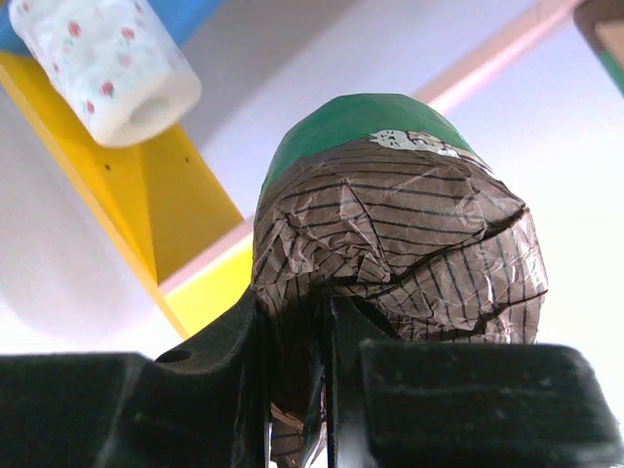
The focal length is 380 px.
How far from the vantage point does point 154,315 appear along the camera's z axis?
1.867ft

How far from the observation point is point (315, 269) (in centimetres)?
10.2

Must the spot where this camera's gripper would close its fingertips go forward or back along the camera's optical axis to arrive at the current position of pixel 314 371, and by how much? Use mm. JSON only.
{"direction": "back", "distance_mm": 40}

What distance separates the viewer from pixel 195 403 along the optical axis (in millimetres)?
38

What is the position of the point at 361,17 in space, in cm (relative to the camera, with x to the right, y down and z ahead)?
(6.0, -30.5, 54.3)

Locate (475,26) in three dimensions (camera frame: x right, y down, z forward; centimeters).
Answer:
(20.8, -27.3, 50.6)

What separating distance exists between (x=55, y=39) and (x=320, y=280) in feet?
1.078

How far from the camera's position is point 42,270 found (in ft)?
1.540

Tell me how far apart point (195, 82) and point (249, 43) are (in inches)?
11.05

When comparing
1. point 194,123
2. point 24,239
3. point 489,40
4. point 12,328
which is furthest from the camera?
point 194,123

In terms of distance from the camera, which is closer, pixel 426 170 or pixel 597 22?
pixel 426 170

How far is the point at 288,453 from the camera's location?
0.376 feet

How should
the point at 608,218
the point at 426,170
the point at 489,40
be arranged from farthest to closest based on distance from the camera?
the point at 608,218 > the point at 489,40 > the point at 426,170

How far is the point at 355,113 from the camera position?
137mm

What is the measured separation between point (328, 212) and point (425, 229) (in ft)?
0.087

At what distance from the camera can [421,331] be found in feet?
0.356

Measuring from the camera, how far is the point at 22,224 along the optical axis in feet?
1.577

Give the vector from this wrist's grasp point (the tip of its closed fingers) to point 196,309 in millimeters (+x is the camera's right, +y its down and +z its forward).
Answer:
(-111, 56, 205)

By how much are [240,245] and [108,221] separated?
122mm

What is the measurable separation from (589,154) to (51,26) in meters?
0.610

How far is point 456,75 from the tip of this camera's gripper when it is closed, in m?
0.166

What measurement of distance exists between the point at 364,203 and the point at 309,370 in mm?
50

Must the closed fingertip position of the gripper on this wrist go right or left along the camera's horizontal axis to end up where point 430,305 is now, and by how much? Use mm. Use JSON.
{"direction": "right", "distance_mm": 34}

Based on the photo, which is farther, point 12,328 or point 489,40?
point 12,328

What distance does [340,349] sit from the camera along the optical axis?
74 mm

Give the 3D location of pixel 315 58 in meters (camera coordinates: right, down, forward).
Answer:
(-0.006, -0.259, 0.574)
